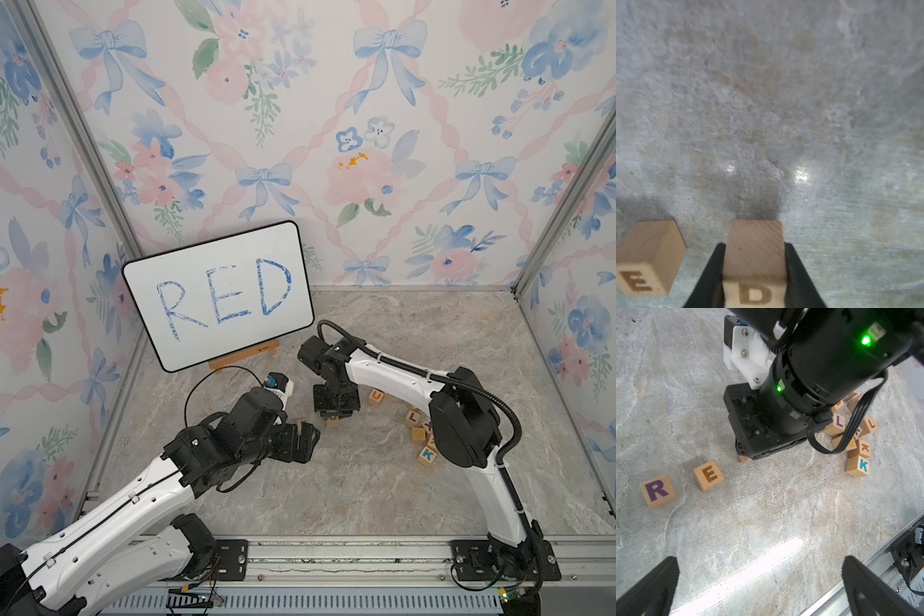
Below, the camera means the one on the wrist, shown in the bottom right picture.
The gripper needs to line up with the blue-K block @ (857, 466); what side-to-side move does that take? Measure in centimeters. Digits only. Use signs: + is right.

18.6

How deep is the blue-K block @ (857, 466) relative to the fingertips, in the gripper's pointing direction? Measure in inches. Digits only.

9.2

